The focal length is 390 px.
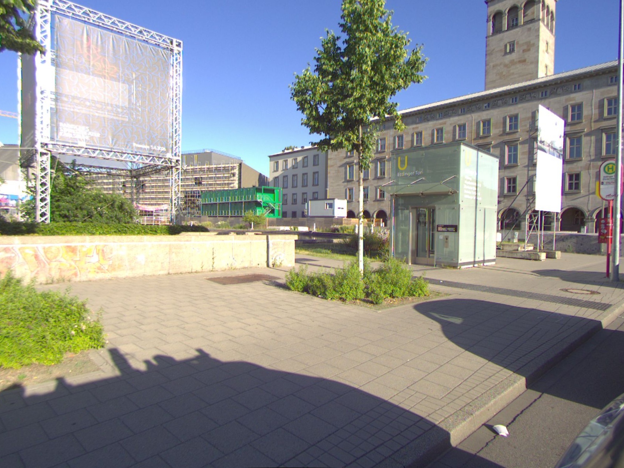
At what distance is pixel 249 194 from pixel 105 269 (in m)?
69.9

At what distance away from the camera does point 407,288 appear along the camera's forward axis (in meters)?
7.85

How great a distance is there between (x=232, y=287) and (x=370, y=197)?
2569 inches

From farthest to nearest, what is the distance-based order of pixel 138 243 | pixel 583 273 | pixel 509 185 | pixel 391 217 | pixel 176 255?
pixel 509 185
pixel 391 217
pixel 583 273
pixel 176 255
pixel 138 243

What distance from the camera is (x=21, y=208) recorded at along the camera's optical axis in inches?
579

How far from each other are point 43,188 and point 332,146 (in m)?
10.8

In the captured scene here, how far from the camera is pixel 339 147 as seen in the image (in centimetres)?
853

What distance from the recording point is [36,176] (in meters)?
13.0

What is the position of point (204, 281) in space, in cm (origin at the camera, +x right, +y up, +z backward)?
(-234, -99, -832)

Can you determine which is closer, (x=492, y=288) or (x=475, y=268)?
(x=492, y=288)

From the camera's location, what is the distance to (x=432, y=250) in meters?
16.5

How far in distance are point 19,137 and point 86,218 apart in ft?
19.2

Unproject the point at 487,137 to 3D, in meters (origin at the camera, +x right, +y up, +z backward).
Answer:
(25.05, 13.40, -56.79)

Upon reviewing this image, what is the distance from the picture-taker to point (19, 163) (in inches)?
633

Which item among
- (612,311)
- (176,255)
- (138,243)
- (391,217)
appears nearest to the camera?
(612,311)

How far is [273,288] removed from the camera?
794 cm

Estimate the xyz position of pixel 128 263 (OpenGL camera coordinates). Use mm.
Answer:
(-4181, -651, -8594)

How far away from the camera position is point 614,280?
35.6ft

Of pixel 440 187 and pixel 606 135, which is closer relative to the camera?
pixel 440 187

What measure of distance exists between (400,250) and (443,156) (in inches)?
146

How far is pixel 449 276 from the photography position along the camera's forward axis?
35.8 ft

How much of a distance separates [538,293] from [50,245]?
10.3 meters

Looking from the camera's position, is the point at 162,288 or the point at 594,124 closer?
the point at 162,288
